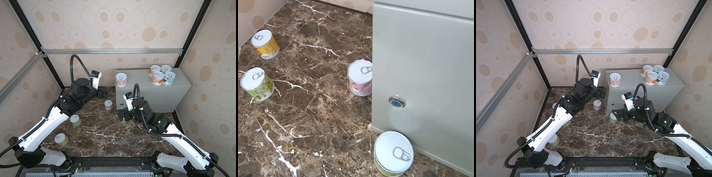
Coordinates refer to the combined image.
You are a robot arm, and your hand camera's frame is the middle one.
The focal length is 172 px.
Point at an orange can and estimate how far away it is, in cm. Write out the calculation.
Location: (265, 44)
Opposite edges: (257, 50), (274, 37)
Apparent size = sqrt((274 - 257)^2 + (50 - 37)^2) = 21 px
Real size: about 7.1 cm
Distance from the camera = focal length * real size / apparent size = 172 * 7.1 / 21 = 58.2 cm
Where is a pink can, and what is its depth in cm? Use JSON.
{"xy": [360, 77], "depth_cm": 44.3}
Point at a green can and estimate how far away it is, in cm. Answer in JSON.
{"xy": [257, 83], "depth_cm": 49.1}
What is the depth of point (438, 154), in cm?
34.5
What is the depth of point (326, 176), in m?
0.392
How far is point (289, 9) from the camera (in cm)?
76.5
